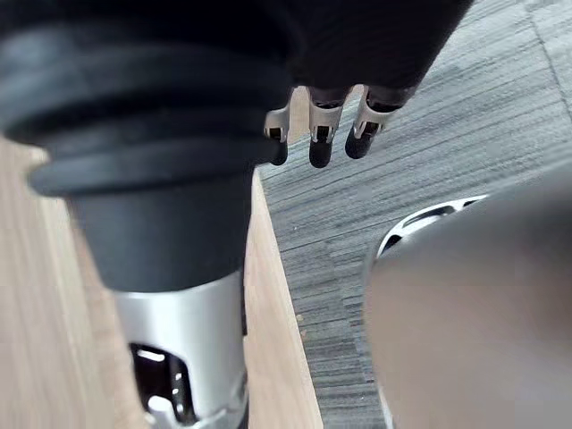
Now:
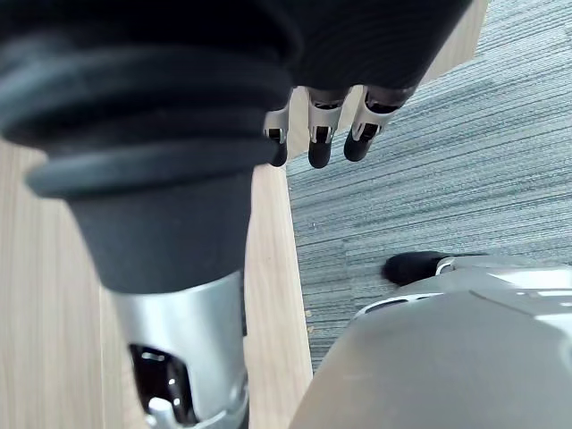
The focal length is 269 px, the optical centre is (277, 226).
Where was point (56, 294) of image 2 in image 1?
[31, 372]
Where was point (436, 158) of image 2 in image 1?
[409, 151]
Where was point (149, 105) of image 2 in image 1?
on the gripper
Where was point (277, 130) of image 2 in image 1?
on the gripper
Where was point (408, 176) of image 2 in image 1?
[383, 172]
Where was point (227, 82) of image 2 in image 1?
on the gripper
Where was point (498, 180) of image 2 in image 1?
[471, 170]
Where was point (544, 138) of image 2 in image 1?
[514, 122]
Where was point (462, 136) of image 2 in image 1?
[432, 126]
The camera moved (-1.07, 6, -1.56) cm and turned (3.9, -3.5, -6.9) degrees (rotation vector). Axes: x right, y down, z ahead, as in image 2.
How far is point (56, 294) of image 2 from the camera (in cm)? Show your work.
Same point in image 1: (31, 372)
Lens distortion: small
With the camera's turn undone = (31, 372) rotated by (-3.9, 3.5, 6.9) degrees = (36, 358)
Parallax in y = 358 - 294 = 64 px
Pixels from centre = 358 - 226 = 132 px
Depth = (focal length * move down - pixels from centre * move ahead) / parallax = (269 * 6 - 132 * (-1.56)) / 64 = (1614 - (-205.92)) / 64 = 1819.92 / 64 = 28.4 cm
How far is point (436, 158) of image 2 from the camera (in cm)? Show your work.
Same point in image 1: (409, 151)
Lens distortion: small
With the camera's turn undone = (409, 151) rotated by (-3.9, 3.5, 6.9) degrees = (435, 186)
Parallax in y = 186 - 158 = 28 px
Pixels from centre = 186 - 226 = -40 px
Depth = (focal length * move down - pixels from centre * move ahead) / parallax = (269 * 6 - (-40) * (-1.56)) / 28 = (1614 - 62.4) / 28 = 1551.6 / 28 = 55.4 cm
